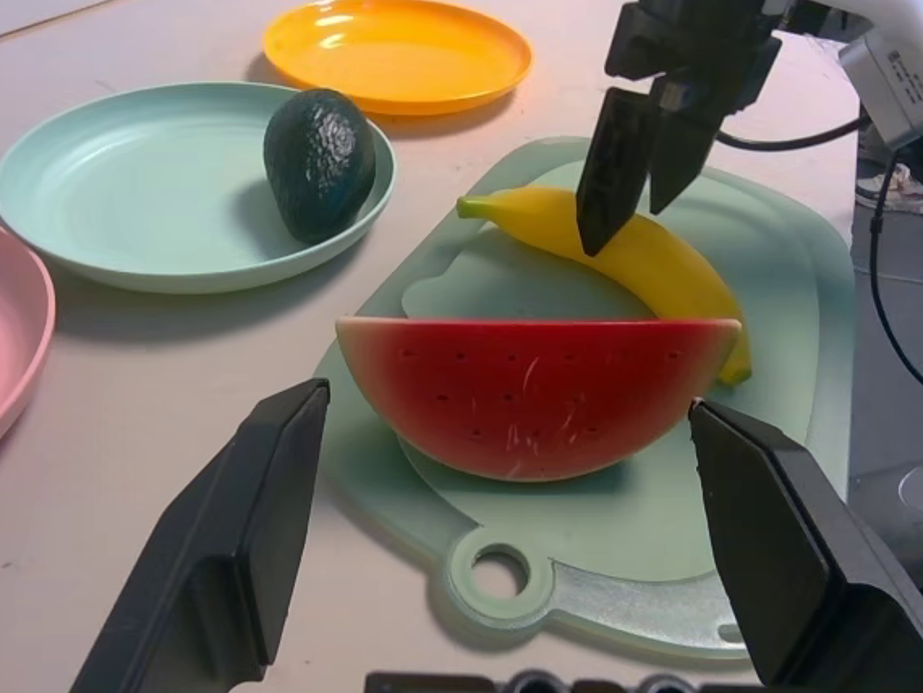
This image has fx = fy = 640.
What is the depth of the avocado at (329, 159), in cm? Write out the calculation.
True size ≈ 5.8 cm
Endpoints: (269, 182), (372, 144)
Apparent size = √((372 - 269)² + (182 - 144)²) = 110 px
Distance from the camera = focal length · true size / apparent size = 640 · 5.8 / 110 = 33.7 cm
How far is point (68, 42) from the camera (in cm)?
49.5
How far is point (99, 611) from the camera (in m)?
0.203
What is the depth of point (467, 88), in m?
0.480
